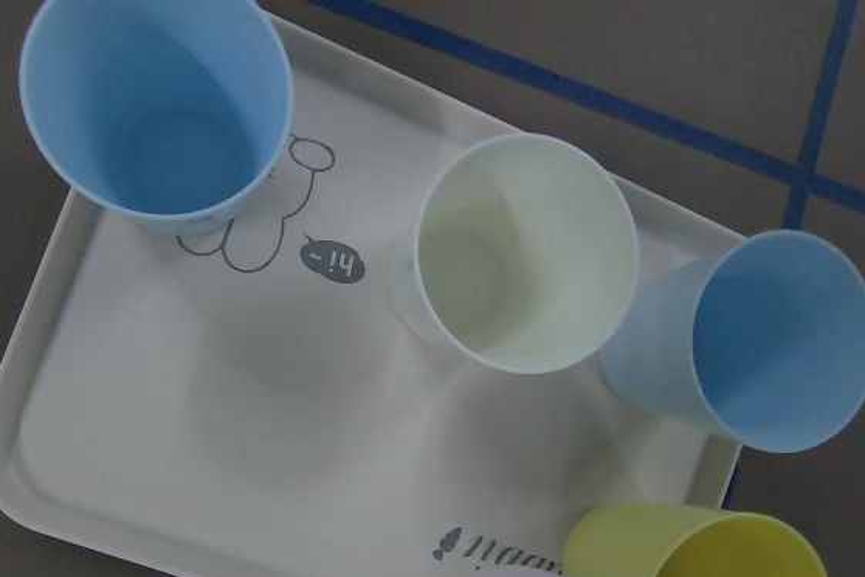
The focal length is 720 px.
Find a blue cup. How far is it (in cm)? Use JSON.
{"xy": [740, 345], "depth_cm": 30.6}
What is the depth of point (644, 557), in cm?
25.6
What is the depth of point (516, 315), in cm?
31.0
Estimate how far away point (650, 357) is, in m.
0.273
